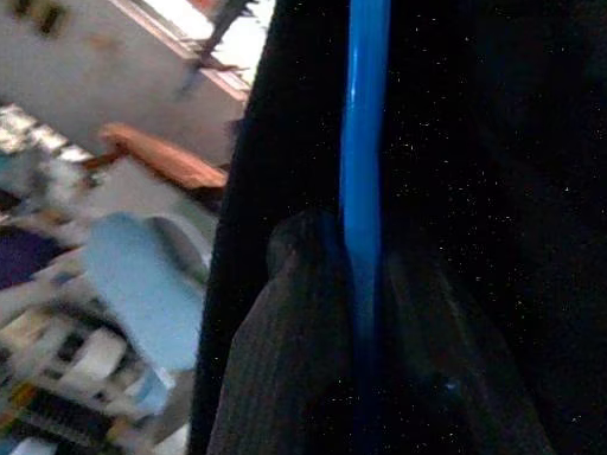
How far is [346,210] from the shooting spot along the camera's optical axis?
8.1cm

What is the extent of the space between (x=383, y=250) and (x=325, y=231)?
10 millimetres

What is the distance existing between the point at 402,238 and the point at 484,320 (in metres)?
0.019

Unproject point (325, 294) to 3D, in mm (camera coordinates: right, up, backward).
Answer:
(3, -10, -68)

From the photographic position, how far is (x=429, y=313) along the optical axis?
0.216 feet

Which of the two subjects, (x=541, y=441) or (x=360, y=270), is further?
(x=360, y=270)

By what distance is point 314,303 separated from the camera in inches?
2.62

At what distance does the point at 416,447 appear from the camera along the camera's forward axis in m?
0.064

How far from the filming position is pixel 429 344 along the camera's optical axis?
0.063 metres

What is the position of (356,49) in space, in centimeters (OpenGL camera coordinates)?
(0.9, 3.0, -8.0)

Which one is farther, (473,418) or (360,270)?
(360,270)

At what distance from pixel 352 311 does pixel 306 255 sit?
1.1cm

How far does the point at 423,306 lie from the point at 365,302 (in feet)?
0.035

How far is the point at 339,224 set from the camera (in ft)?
0.278

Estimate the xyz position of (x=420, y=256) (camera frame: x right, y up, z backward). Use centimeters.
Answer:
(1.8, -0.5, -7.5)

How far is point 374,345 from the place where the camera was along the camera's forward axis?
0.072 metres

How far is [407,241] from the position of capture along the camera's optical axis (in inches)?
3.11

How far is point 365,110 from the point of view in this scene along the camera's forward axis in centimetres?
8.0

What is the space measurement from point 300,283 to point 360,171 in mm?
23
